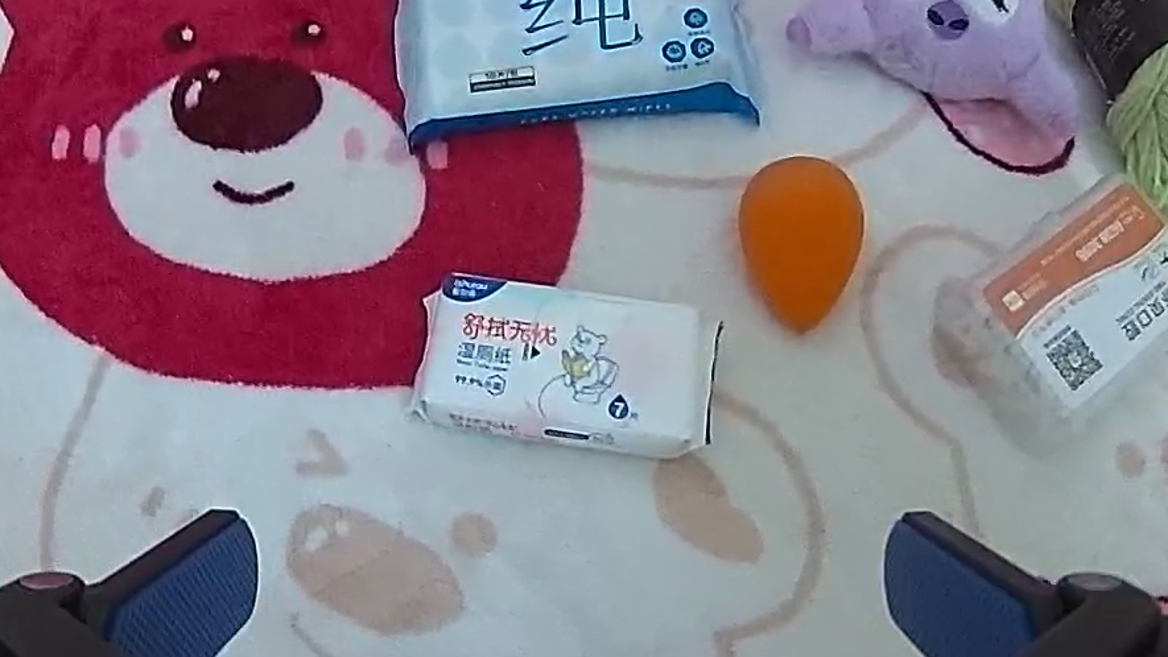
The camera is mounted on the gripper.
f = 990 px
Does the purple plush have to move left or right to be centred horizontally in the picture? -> Left
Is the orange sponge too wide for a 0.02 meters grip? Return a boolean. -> True
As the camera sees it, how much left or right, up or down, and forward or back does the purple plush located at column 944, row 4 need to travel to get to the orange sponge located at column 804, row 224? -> Left 0.062 meters, down 0.082 meters, back 0.028 meters
